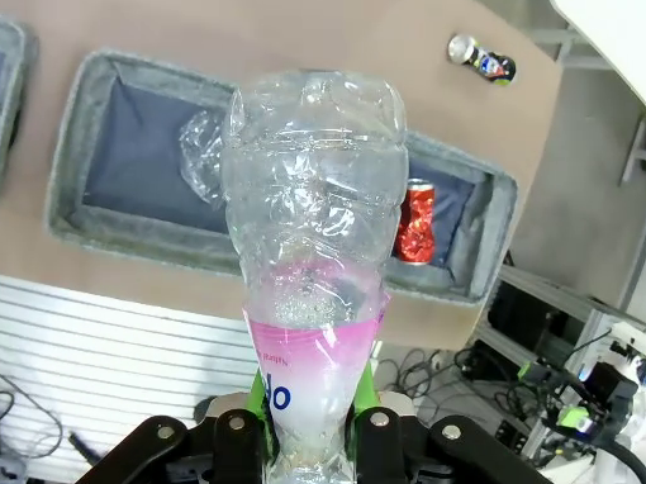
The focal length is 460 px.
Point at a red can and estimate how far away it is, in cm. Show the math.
Pixel: (416, 238)
Opposite edges: (414, 179), (414, 264)
Span in the image = 264 - 179 = 85 px
Real span ≈ 13.0 cm
Distance from the camera = focal length · real span / span in the image = 460 · 13.0 / 85 = 70.4 cm
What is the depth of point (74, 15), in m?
0.47
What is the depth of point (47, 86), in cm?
48.4
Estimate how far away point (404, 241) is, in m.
0.68
